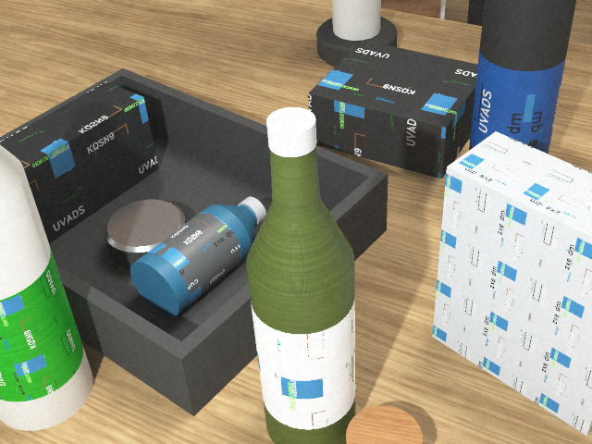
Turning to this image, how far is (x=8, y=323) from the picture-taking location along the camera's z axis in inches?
23.83

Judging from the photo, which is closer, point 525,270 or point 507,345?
point 525,270

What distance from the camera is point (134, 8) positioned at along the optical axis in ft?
4.348

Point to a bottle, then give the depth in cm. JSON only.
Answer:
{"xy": [302, 296], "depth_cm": 53.2}

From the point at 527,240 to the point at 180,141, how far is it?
1.721 ft

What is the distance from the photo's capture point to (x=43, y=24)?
1297mm

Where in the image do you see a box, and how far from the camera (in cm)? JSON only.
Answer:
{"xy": [396, 107], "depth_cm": 91.6}

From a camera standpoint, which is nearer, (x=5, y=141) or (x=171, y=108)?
(x=5, y=141)

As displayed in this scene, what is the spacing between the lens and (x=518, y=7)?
764 mm

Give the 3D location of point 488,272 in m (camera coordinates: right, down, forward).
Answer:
(0.155, 0.040, 0.643)

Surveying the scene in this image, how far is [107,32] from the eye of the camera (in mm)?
1262

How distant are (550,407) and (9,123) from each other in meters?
0.774

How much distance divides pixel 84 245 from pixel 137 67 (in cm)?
39.4

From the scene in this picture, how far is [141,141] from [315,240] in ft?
1.501

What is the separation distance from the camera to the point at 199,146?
97.8 cm

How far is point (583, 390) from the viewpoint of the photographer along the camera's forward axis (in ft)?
2.069

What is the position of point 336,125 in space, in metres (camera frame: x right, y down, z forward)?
(0.048, -0.116, 0.959)

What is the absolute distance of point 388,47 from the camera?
102.7 cm
